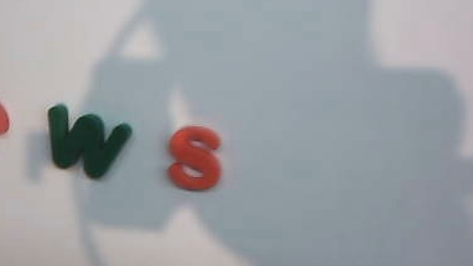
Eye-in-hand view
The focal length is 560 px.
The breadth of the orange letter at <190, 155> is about 1.5 cm.
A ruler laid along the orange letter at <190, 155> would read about 2.4 cm.
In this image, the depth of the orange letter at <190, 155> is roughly 21.0 cm.
